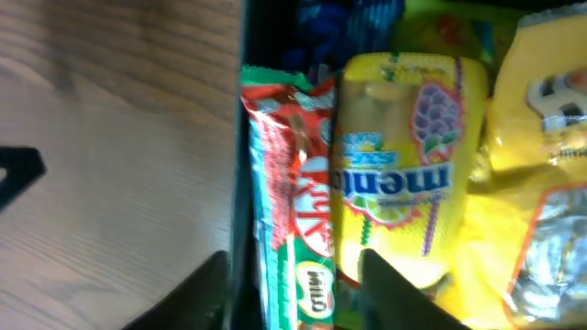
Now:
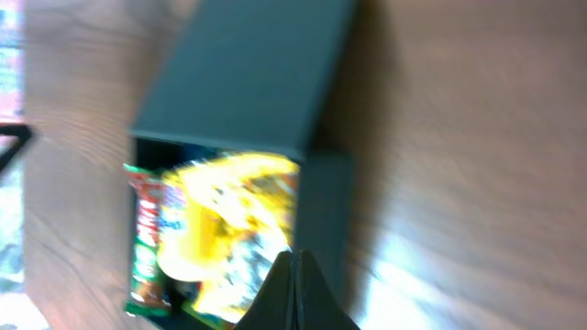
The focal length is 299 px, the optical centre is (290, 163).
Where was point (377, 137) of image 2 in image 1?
out of view
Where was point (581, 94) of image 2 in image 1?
out of view
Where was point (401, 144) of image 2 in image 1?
out of view
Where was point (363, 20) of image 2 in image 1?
out of view
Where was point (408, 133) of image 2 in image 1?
out of view
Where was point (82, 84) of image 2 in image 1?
out of view
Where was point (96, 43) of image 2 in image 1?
out of view
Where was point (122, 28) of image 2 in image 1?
out of view
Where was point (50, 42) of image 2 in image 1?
out of view
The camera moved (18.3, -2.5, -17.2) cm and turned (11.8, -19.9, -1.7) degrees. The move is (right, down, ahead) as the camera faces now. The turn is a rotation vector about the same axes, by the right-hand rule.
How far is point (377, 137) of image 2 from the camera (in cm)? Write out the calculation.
In image 1: out of view, so can't triangulate
Depth ≈ 22.5 cm
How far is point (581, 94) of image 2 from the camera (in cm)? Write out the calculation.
In image 1: out of view, so can't triangulate
Depth ≈ 16.0 cm
